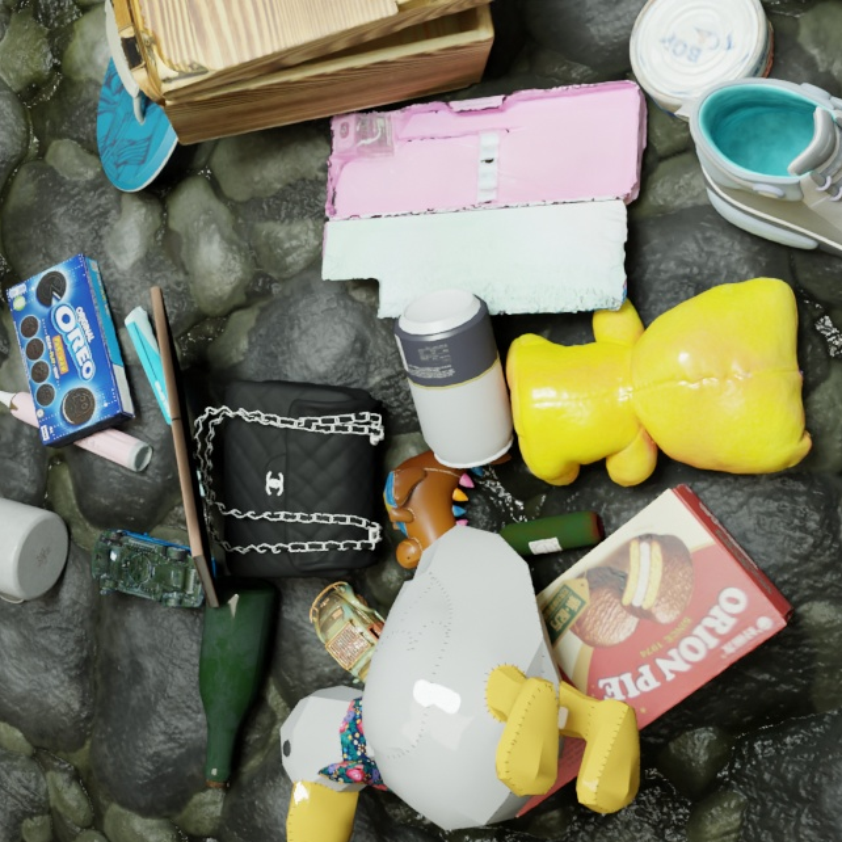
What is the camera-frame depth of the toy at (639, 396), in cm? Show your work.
Opposite edges: (512, 402), (801, 371)
Physical size across the view ≈ 19.3 cm
Size in pixels = sqrt((801 - 512)^2 + (402 - 371)^2) = 291 px
Focal length ≈ 1200 px
Depth = focal length * physical size / size in pixels = 1200 * 19.3 / 291 = 79.6 cm
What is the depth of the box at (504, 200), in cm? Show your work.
Opposite edges: (326, 194), (638, 194)
Physical size across the view ≈ 22.2 cm
Size in pixels = 638 - 326 = 312 px
Depth = focal length * physical size / size in pixels = 1200 * 22.2 / 312 = 85.4 cm
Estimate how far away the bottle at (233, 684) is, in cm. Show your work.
Opposite edges: (249, 583), (209, 785)
Physical size across the view ≈ 16.8 cm
Size in pixels = sqrt((249 - 209)^2 + (785 - 583)^2) = 206 px
Depth = focal length * physical size / size in pixels = 1200 * 16.8 / 206 = 97.9 cm
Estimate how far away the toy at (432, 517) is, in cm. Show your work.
Opposite edges: (438, 461), (398, 563)
Physical size across the view ≈ 8.1 cm
Size in pixels = sqrt((438 - 398)^2 + (563 - 461)^2) = 110 px
Depth = focal length * physical size / size in pixels = 1200 * 8.1 / 110 = 88.4 cm
